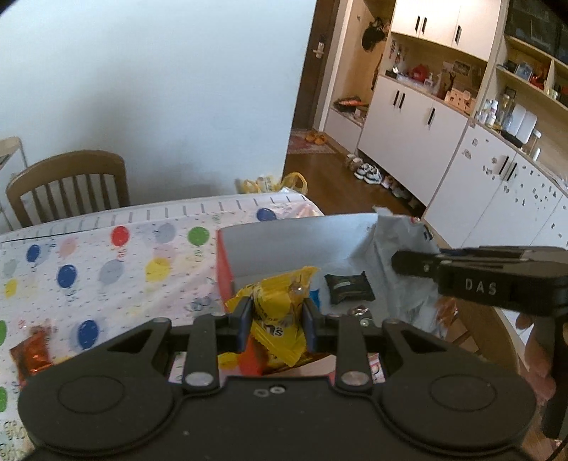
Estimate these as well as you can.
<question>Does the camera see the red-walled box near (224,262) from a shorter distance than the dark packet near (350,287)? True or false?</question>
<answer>True</answer>
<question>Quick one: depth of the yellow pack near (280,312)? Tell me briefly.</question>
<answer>0.135 m, roughly.</answer>
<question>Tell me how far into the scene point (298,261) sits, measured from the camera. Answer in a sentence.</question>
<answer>The camera is 0.432 m from point (298,261).</answer>
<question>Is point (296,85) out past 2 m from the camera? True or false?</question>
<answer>False</answer>
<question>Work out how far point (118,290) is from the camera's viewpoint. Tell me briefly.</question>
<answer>Approximately 0.351 m.</answer>
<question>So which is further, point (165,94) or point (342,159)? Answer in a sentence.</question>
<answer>That would be point (342,159).</answer>
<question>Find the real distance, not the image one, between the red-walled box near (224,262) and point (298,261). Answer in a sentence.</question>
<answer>It comes to 0.158 m.</answer>
